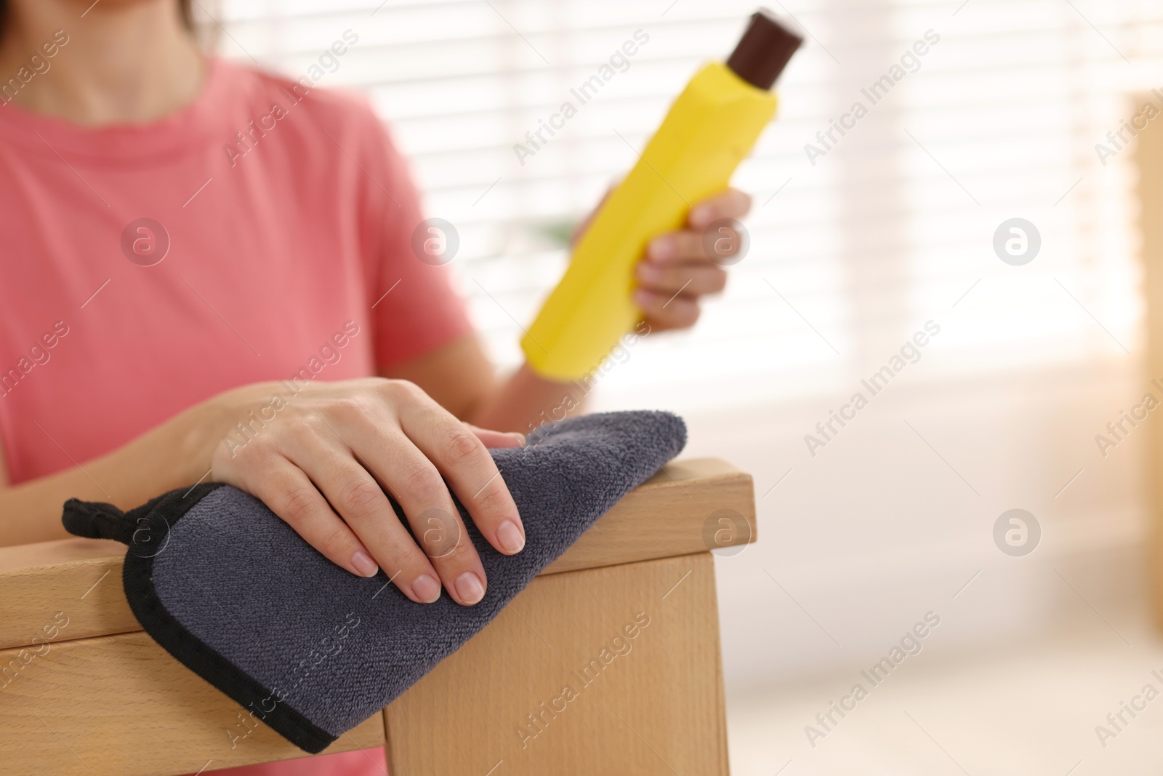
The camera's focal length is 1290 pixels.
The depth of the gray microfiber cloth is 53.7cm.
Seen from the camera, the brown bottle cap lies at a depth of 69.0cm.
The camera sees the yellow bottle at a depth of 72.4cm.
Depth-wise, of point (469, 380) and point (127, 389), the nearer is point (127, 389).
